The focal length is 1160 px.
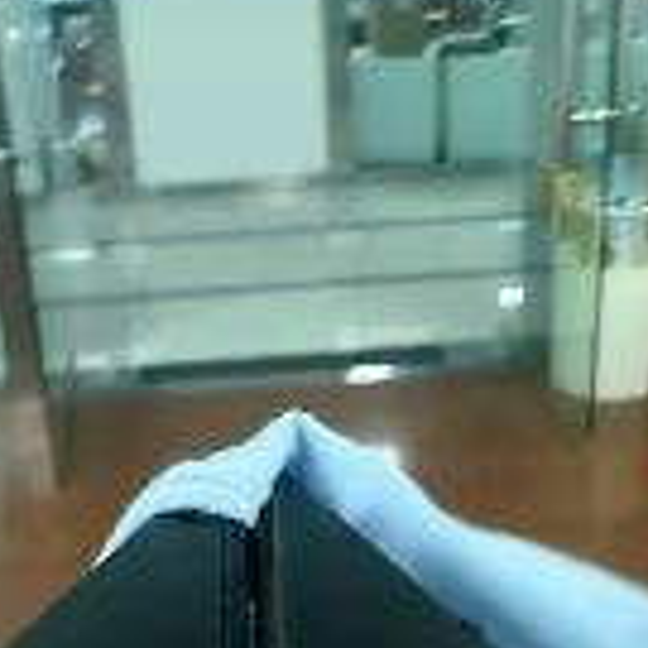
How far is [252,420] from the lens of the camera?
1.401 m

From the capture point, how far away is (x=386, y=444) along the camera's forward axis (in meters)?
1.350

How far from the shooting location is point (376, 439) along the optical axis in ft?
4.460

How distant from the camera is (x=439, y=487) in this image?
1265mm
